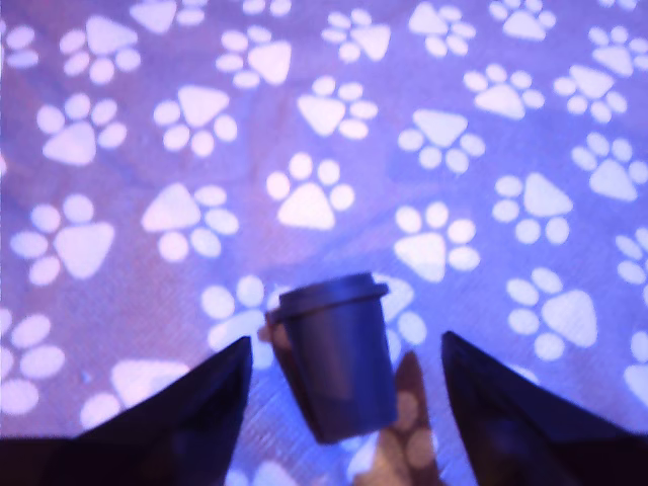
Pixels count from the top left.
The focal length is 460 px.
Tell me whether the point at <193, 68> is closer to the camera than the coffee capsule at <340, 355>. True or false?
False
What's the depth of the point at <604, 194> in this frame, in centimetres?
Close to 18.3 cm.
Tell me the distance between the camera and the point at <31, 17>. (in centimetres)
Depth: 18.9 cm.
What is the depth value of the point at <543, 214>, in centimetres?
Its depth is about 17.6 cm.
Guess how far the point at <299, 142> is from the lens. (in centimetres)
It's 17.8 cm away.
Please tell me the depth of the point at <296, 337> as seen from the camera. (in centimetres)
I'd say 12.7 cm.
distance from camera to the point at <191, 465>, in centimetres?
Around 8.9 cm.
